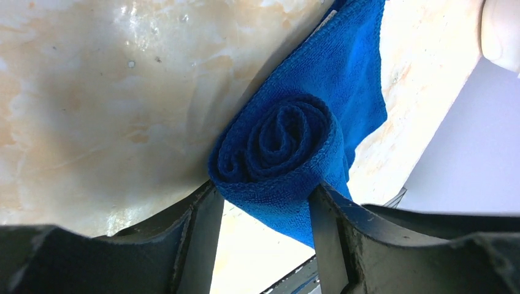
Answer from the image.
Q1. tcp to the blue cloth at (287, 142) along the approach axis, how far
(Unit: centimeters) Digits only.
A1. 0.7

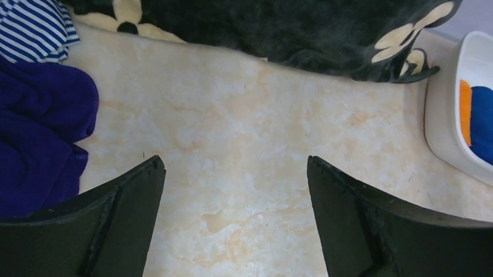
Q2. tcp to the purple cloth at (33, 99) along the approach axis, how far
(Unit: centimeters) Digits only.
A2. 14.2

